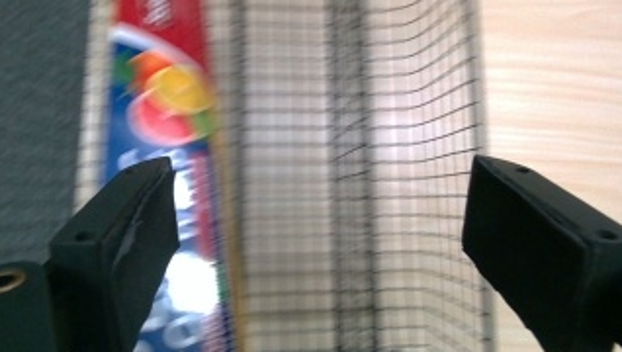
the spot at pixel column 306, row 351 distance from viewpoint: 32.8 centimetres
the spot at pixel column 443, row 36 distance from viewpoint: 35.7 centimetres
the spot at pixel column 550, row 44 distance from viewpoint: 37.9 centimetres
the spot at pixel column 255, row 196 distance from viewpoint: 32.6 centimetres
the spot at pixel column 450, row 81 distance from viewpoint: 35.9 centimetres
